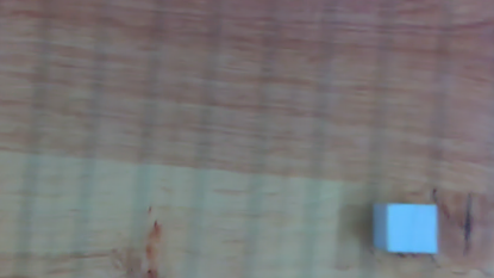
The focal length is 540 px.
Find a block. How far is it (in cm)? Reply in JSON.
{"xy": [405, 228], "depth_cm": 34.3}
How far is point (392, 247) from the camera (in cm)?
34.4
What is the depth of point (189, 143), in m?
0.380
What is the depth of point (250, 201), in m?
0.377
